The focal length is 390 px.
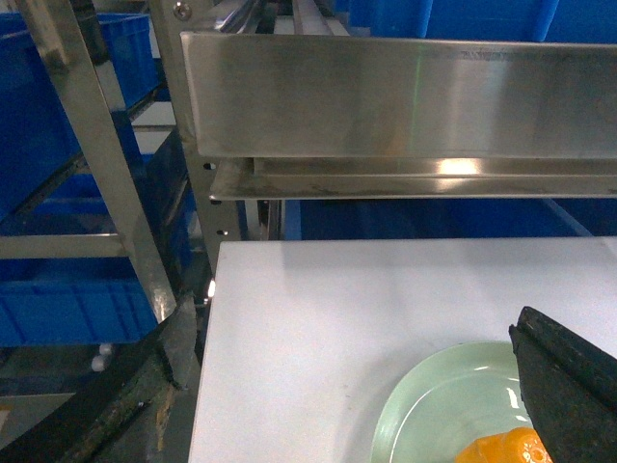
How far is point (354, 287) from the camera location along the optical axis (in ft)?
1.043

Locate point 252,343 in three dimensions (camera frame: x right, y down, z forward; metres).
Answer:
(-0.047, 0.076, 0.280)

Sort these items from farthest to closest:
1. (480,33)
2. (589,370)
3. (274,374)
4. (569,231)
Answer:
1. (569,231)
2. (274,374)
3. (480,33)
4. (589,370)

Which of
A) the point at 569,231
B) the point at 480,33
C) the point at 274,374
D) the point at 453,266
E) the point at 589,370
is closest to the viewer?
the point at 589,370

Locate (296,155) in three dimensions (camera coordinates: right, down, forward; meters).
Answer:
(-0.013, -0.053, 0.247)

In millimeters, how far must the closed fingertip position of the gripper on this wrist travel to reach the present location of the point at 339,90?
165

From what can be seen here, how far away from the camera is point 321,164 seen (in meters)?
0.286

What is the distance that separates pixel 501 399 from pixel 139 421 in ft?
0.809

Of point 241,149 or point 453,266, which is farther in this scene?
point 453,266

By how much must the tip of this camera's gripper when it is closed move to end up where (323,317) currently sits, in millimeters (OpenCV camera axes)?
(-4, 38, 197)

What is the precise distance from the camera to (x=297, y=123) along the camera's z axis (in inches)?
9.22

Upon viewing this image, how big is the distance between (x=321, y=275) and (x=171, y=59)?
22.3 centimetres

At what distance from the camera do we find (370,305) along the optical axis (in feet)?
1.007

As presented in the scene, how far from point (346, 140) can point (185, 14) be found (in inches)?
7.21

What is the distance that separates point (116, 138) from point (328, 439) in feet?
1.023

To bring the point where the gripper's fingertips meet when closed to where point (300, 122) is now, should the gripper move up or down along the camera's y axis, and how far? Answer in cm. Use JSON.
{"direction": "up", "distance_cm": 9.3}

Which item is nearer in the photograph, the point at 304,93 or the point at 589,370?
the point at 589,370

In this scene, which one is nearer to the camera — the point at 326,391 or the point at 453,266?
the point at 326,391

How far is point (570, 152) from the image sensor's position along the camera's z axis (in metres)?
0.261

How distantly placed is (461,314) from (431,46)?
19.5 cm

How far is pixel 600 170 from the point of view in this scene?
0.969ft

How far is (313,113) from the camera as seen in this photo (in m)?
0.231

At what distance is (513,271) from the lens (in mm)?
338

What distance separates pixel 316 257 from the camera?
0.340 meters

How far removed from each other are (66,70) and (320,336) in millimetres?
293

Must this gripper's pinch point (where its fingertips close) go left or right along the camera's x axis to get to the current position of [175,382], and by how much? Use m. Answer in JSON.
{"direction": "left", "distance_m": 0.041}

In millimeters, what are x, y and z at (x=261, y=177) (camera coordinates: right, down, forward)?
(-41, -46, 289)
